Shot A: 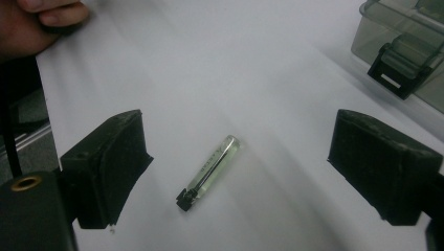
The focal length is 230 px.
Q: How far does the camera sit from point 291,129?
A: Approx. 0.143 meters.
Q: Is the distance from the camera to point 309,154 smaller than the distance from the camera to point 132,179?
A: No.
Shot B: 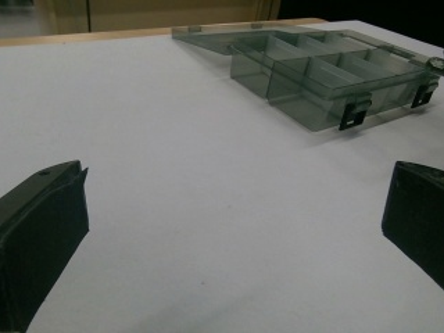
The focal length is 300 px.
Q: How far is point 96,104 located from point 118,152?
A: Approx. 0.072 meters.
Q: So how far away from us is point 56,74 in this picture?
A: Approx. 0.288 meters.
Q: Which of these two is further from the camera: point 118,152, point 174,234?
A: Point 118,152.
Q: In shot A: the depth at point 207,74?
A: Approx. 0.180 meters.
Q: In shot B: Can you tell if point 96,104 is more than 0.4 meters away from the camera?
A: No.
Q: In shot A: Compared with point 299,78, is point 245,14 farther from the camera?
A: Yes.
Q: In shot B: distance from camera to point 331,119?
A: Approx. 0.259 meters.
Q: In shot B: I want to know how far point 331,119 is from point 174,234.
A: Approx. 0.170 meters.
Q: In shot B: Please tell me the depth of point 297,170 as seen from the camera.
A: Approx. 0.223 meters.
